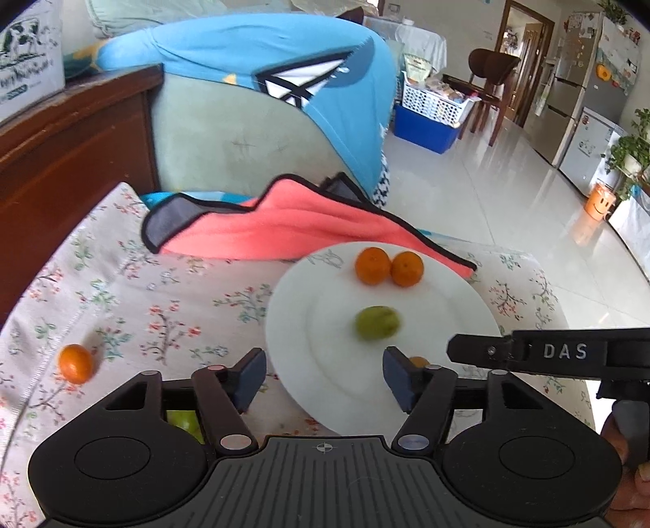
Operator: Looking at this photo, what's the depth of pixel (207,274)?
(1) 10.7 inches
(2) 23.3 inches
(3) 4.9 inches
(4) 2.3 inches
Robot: (1)
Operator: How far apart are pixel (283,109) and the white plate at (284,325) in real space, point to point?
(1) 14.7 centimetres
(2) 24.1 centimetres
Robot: (2)
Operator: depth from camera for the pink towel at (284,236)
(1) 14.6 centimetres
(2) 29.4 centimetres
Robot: (2)
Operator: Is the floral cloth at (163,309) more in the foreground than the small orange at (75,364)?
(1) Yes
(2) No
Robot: (2)
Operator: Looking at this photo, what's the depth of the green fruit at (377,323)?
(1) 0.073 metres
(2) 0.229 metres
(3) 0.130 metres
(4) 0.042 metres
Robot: (2)
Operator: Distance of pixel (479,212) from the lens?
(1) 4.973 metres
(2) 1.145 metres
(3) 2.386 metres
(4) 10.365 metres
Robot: (2)
